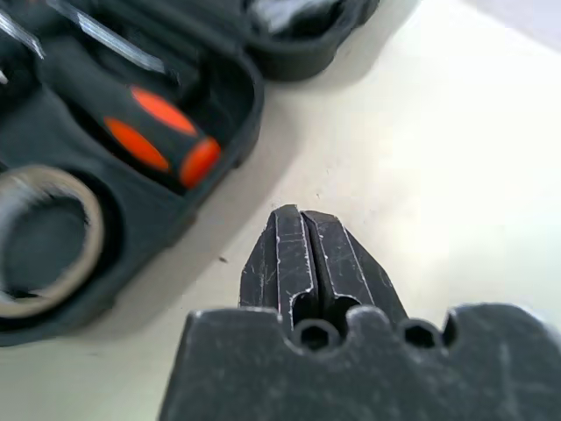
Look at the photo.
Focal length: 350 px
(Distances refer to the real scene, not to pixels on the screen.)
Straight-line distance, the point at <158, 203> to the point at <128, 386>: 6.7 centimeters.
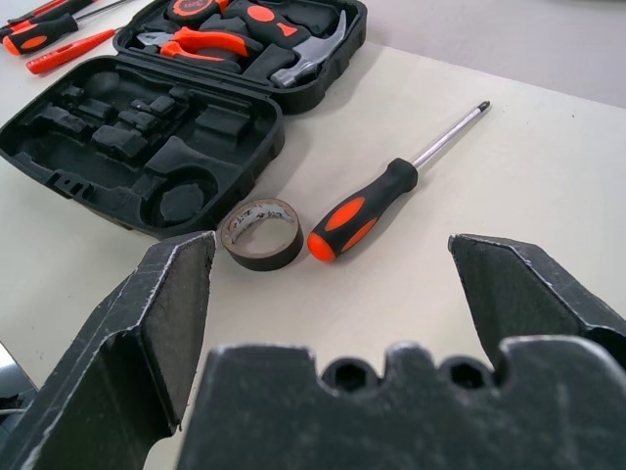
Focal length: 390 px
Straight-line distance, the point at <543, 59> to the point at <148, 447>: 38.9 centimeters.
